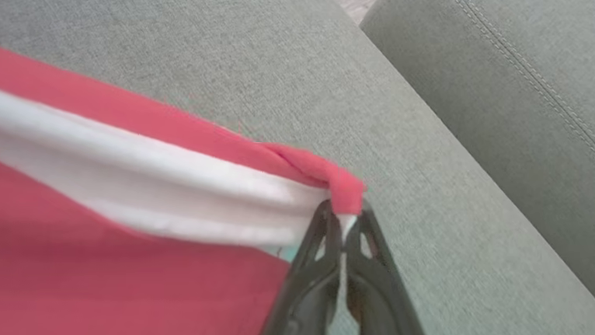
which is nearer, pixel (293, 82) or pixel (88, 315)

pixel (88, 315)

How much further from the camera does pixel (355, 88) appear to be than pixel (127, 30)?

2.9 cm

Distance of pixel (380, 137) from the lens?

20.7 cm

